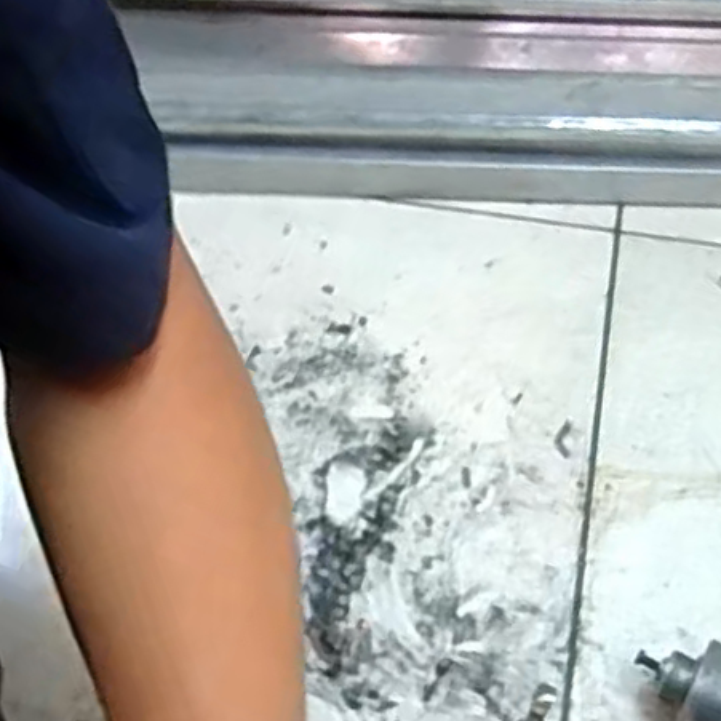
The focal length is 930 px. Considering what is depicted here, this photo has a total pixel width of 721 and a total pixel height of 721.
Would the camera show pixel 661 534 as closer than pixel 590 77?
Yes

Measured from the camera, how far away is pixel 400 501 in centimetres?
58.0

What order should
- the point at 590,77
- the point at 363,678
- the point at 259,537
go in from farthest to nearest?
the point at 590,77 > the point at 363,678 > the point at 259,537

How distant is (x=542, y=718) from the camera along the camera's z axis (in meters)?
0.494

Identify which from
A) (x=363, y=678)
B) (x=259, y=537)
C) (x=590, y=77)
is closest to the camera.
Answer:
(x=259, y=537)

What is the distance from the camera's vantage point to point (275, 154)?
0.732 m

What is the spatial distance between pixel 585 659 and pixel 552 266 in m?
0.298

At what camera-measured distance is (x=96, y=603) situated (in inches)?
12.31

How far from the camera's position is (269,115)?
27.89 inches

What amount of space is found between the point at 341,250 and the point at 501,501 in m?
0.244

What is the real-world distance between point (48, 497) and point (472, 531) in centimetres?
29.0

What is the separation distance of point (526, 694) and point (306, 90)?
441 millimetres

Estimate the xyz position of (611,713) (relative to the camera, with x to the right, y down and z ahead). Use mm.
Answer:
(133, 184, 492)

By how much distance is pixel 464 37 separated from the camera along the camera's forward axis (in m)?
0.643

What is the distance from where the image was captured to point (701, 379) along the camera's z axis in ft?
2.007

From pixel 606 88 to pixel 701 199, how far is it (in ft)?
0.442

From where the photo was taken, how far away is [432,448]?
601 millimetres

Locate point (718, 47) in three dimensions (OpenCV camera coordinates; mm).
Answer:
(259, -228, 623)

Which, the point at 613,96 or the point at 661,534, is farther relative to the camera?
the point at 613,96

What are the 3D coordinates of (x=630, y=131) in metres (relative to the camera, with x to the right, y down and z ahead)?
(0.208, -0.177, 0.681)

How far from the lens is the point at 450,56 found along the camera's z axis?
0.656 metres

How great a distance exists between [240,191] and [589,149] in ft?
0.908
